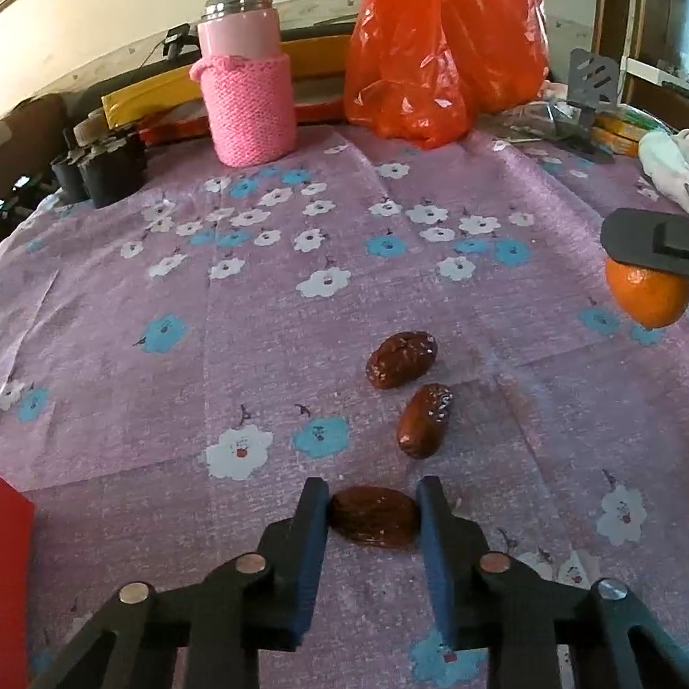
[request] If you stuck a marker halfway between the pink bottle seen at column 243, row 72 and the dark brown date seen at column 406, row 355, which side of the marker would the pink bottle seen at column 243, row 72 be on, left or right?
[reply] Left
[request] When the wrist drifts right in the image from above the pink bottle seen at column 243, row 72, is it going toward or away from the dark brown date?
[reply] Toward
